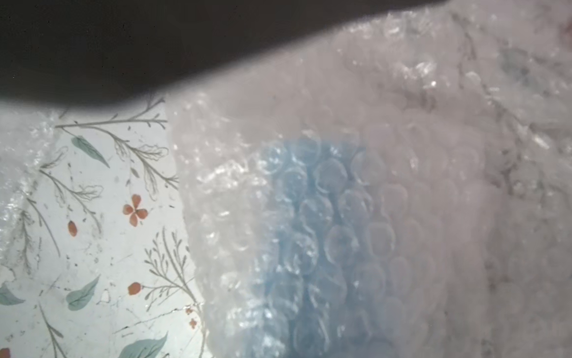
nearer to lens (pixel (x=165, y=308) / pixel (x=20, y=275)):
pixel (x=165, y=308)
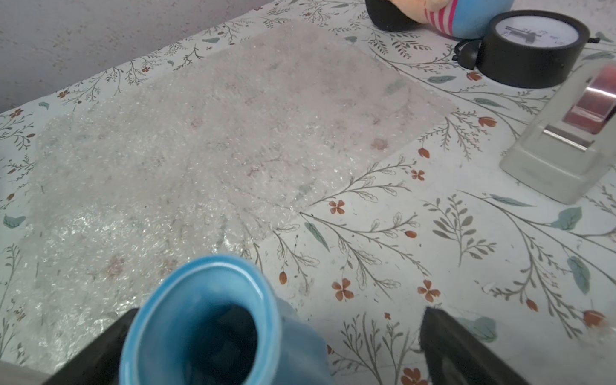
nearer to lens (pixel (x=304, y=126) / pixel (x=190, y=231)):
pixel (x=190, y=231)
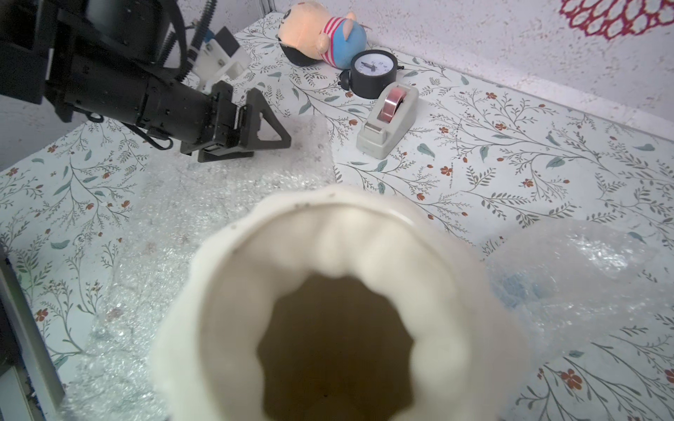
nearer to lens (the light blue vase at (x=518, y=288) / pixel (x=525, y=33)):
the light blue vase at (x=518, y=288)
